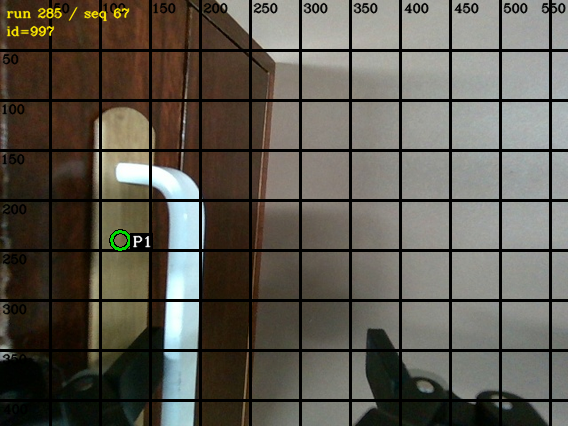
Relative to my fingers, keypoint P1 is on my left.
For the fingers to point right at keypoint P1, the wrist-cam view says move up.
